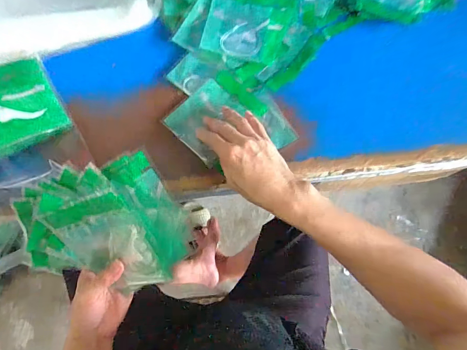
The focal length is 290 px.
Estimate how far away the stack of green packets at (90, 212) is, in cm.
36.3
